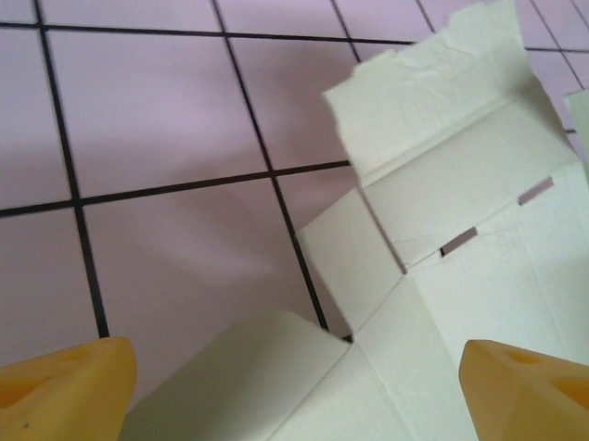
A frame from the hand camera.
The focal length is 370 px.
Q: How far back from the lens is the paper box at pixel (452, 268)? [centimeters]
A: 16.4 centimeters
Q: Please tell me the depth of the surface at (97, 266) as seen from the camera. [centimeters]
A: 16.1 centimeters
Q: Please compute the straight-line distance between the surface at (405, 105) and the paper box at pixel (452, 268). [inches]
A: 2.9 inches
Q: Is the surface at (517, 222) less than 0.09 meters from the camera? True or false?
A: false
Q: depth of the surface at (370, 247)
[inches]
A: 6.2 inches
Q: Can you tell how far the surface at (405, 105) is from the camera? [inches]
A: 6.0 inches
